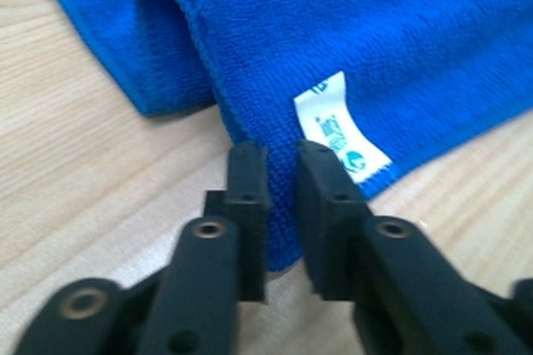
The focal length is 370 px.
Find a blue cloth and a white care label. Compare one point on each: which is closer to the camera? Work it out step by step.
Blue cloth: pixel (455, 29), depth ≈ 12.9 cm
White care label: pixel (330, 129), depth ≈ 10.5 cm
Comparison: 10.5 < 12.9
Closer: white care label
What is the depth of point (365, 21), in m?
0.14
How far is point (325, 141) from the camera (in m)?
0.10
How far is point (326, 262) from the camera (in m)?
0.08
